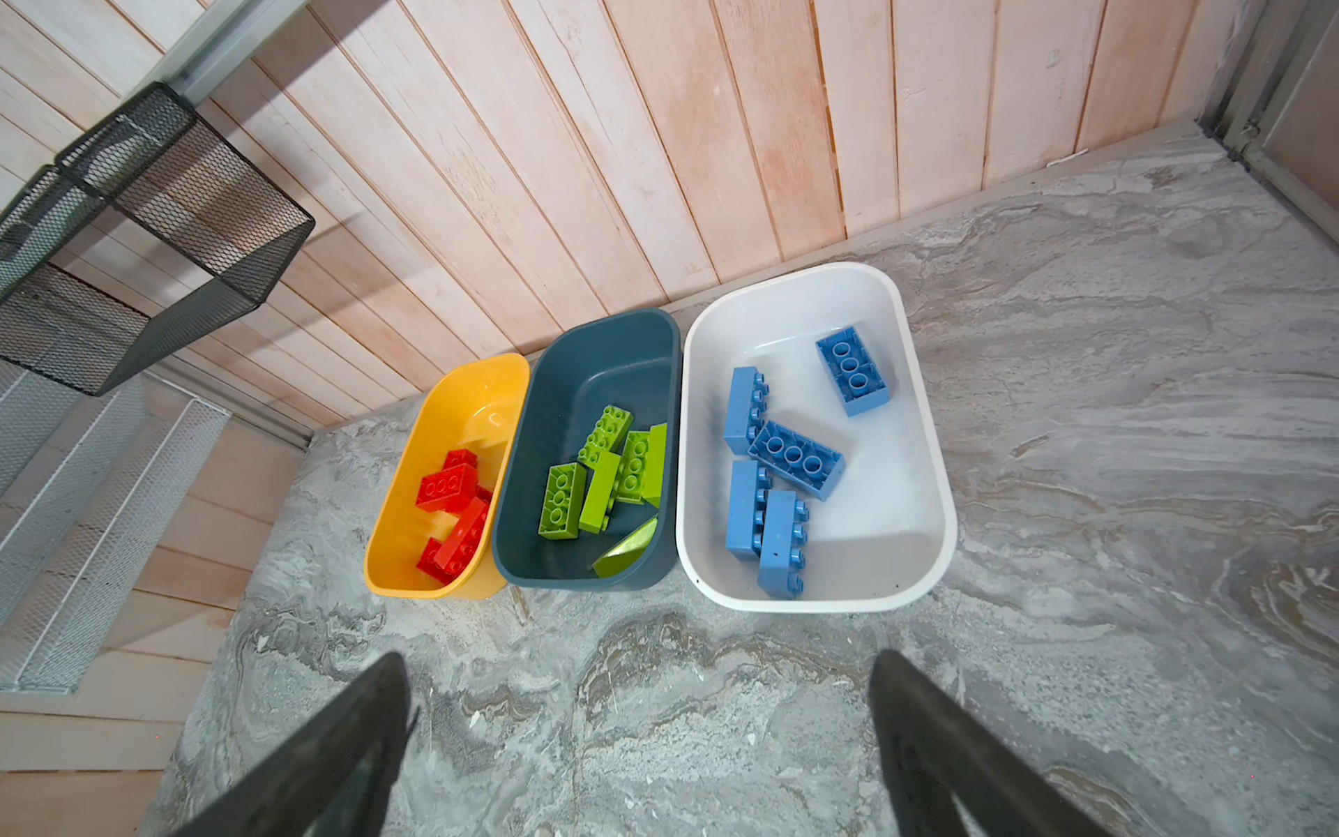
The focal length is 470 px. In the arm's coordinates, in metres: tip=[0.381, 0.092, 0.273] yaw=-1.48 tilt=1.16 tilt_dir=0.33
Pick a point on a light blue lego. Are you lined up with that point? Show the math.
Light blue lego: at (750, 480)
Spot straight below the gripper: (848, 748)
Gap right in the image ≈ -0.027 m
Gap up in the image ≈ 0.156 m
Image right, in the arm's axes = (cos(yaw), sin(yaw)) = (cos(-1.48), sin(-1.48)) = (0.091, -0.996)
Image up, in the arm's axes = (-sin(yaw), cos(yaw)) = (0.996, 0.091)
Move = gap right * image right + gap up * image up = -0.027 * (0.091, -0.996) + 0.156 * (0.996, 0.091) = (0.153, 0.041) m
New position = tip + move = (0.381, 0.092) + (0.153, 0.041) = (0.534, 0.133) m
Length of the move = sqrt(0.153^2 + 0.041^2) = 0.158 m
Lined up (within 0.02 m)? 0.158 >= 0.02, so no
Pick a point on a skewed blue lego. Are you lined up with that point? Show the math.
Skewed blue lego: at (806, 463)
Spot straight below the gripper: (848, 748)
Gap right in the image ≈ 0.014 m (measured parallel to the ground, though from here the point appears left of the landing spot)
Gap up in the image ≈ 0.165 m
Image right, in the arm's axes = (cos(yaw), sin(yaw)) = (cos(-1.48), sin(-1.48)) = (0.091, -0.996)
Image up, in the arm's axes = (-sin(yaw), cos(yaw)) = (0.996, 0.091)
Move = gap right * image right + gap up * image up = 0.014 * (0.091, -0.996) + 0.165 * (0.996, 0.091) = (0.166, 0.001) m
New position = tip + move = (0.381, 0.092) + (0.166, 0.001) = (0.547, 0.093) m
Length of the move = sqrt(0.166^2 + 0.001^2) = 0.166 m
Lined up (within 0.02 m)? 0.166 >= 0.02, so no
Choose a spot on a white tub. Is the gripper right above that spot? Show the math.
White tub: at (886, 524)
Spot straight below the gripper: (848, 748)
Gap right in the image ≈ 0.055 m
Gap up in the image ≈ 0.121 m
Image right, in the arm's axes = (cos(yaw), sin(yaw)) = (cos(-1.48), sin(-1.48)) = (0.091, -0.996)
Image up, in the arm's axes = (-sin(yaw), cos(yaw)) = (0.996, 0.091)
Move = gap right * image right + gap up * image up = 0.055 * (0.091, -0.996) + 0.121 * (0.996, 0.091) = (0.126, -0.044) m
New position = tip + move = (0.381, 0.092) + (0.126, -0.044) = (0.507, 0.048) m
Length of the move = sqrt(0.126^2 + (-0.044)^2) = 0.133 m
Lined up (within 0.02 m)? 0.133 >= 0.02, so no
